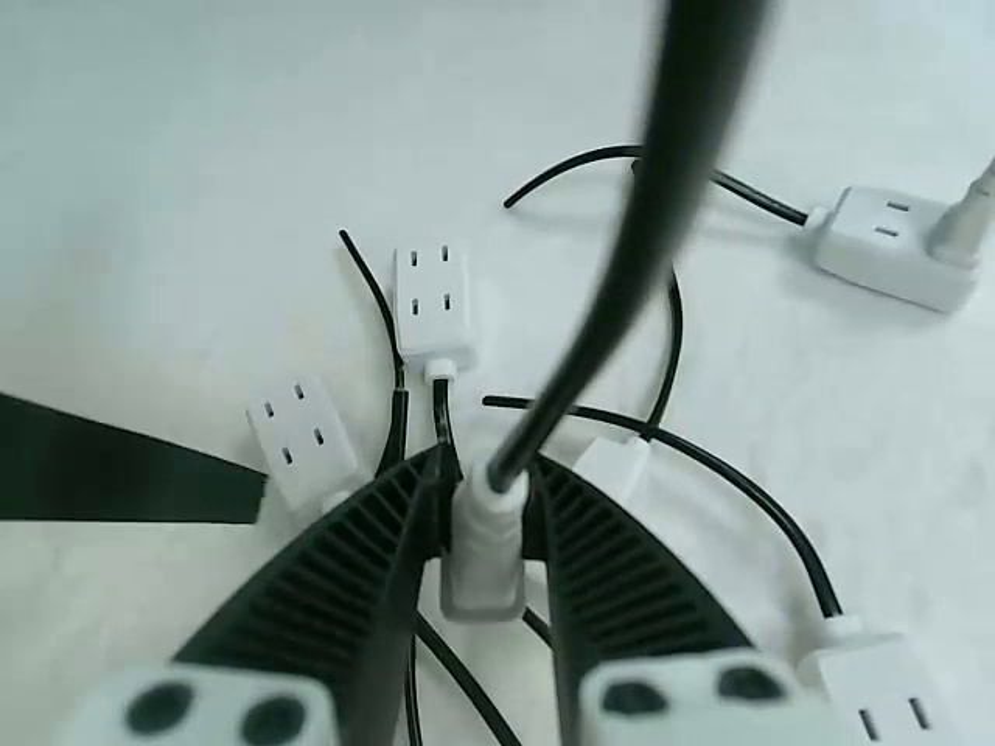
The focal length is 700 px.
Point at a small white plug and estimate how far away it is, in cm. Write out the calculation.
Pixel: (482, 589)
Edges: (451, 541), (521, 543)
Size in the image = sqrt((521 - 451)^2 + (543 - 541)^2) = 70 px
True size ≈ 1.3 cm
Distance = focal length * true size / size in the image = 700 * 1.3 / 70 = 13.0 cm
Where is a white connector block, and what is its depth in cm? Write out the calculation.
Pixel: (432, 314)
Edges: (428, 252), (438, 359)
Size in the image = sqrt((438 - 428)^2 + (359 - 252)^2) = 107 px
True size ≈ 4.0 cm
Distance = focal length * true size / size in the image = 700 * 4.0 / 107 = 26.2 cm
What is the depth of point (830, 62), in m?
0.310
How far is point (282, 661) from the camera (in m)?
0.081
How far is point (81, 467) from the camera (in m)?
0.135
